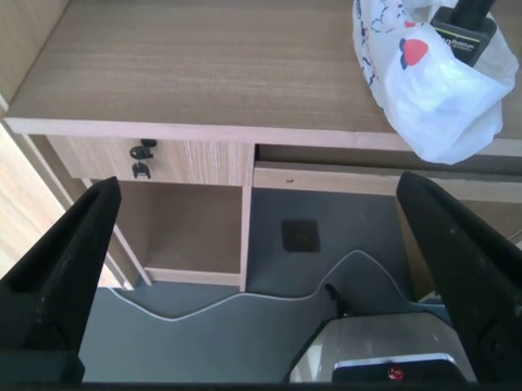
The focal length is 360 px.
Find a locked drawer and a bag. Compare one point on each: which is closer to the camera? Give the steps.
Locked drawer: pixel (157, 161), depth ≈ 50.8 cm
Bag: pixel (437, 96), depth ≈ 33.3 cm
Depths: 33.3 < 50.8
Closer to the camera: bag
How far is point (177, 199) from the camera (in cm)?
104.5
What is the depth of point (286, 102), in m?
0.444
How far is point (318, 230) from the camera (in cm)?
111.0
